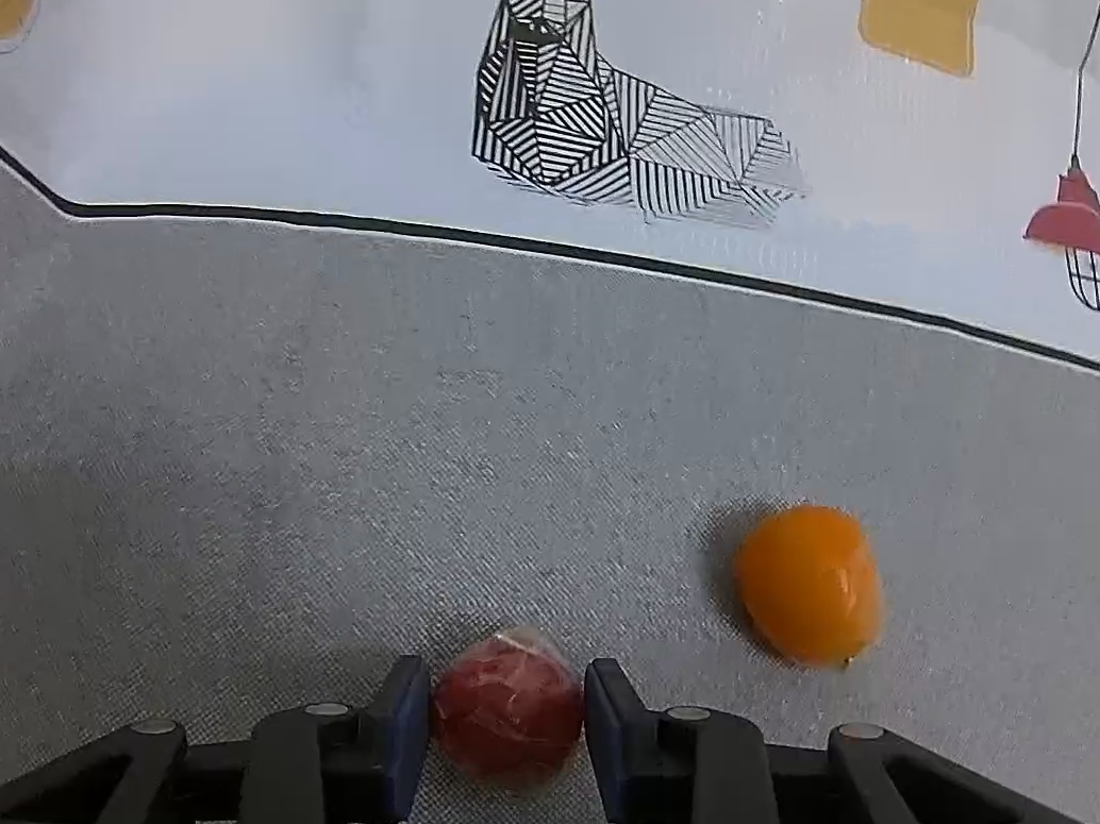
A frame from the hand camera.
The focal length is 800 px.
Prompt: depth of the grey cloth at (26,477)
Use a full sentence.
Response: Measured from the camera, the grey cloth at (26,477) is 17.9 centimetres away.

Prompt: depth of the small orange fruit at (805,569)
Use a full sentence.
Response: Measured from the camera, the small orange fruit at (805,569) is 17.6 centimetres away.

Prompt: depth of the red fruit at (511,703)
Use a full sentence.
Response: Measured from the camera, the red fruit at (511,703) is 14.3 centimetres away.

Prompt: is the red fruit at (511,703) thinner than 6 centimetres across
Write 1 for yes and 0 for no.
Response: 1

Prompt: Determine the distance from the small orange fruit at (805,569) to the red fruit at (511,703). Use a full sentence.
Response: A straight line from the small orange fruit at (805,569) to the red fruit at (511,703) would be 7.9 centimetres long.

